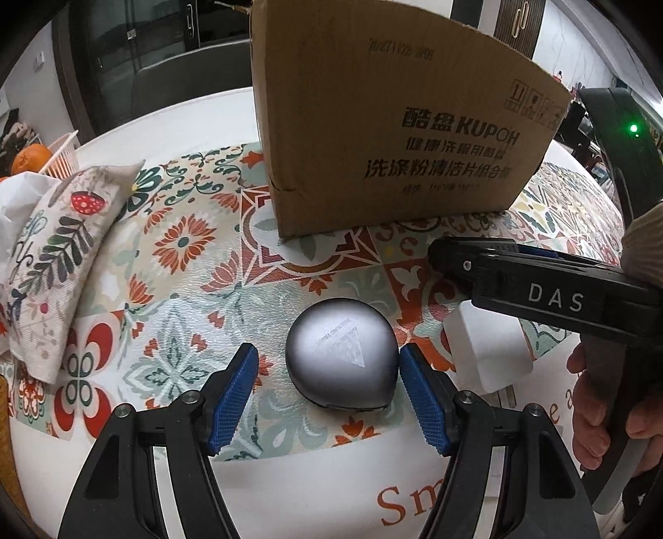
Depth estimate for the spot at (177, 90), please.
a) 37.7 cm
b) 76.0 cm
a
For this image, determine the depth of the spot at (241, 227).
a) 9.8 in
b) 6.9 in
b
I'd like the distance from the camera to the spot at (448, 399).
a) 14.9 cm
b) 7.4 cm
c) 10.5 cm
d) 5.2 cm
b
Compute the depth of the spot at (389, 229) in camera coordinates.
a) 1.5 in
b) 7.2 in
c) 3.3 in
b
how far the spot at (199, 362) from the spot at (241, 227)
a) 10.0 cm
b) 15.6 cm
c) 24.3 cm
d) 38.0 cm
a
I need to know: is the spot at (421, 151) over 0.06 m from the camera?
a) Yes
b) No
a
